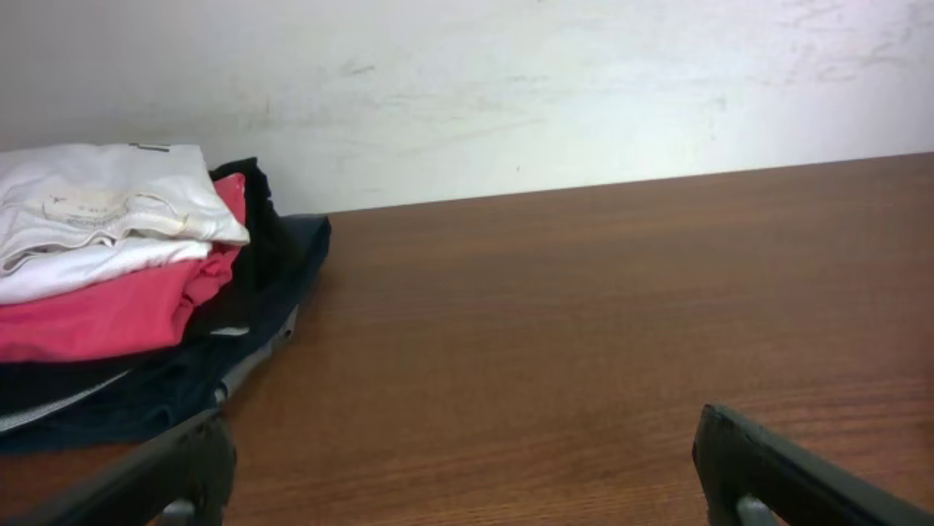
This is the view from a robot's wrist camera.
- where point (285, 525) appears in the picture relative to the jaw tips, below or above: Below.
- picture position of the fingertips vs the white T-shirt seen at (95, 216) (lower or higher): Lower.
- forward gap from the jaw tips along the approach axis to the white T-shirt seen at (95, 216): 27 cm.
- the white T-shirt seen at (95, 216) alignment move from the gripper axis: 29 cm to the left, then 5 cm down.
